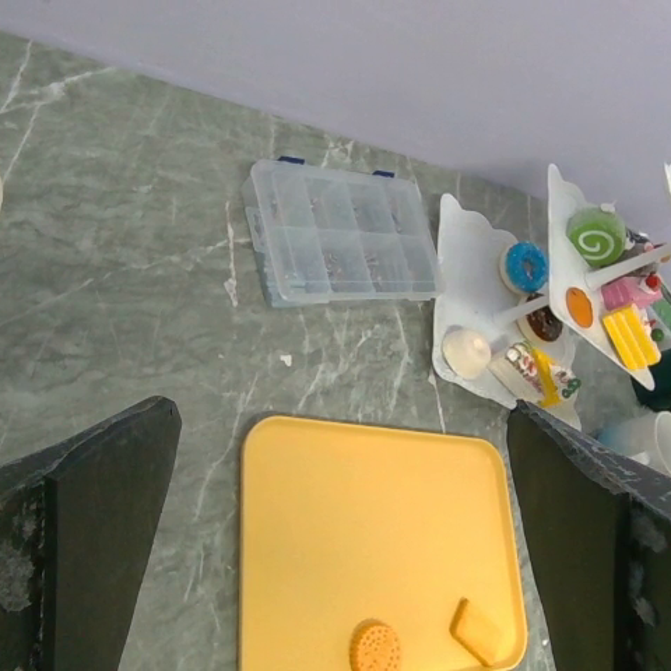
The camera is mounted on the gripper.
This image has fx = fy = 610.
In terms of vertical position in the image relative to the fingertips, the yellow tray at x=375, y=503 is further down.
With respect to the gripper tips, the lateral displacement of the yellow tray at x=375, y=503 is 0.015 m to the right.
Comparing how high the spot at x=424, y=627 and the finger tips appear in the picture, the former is lower.
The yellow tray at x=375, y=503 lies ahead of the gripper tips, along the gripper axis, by 0.149 m.
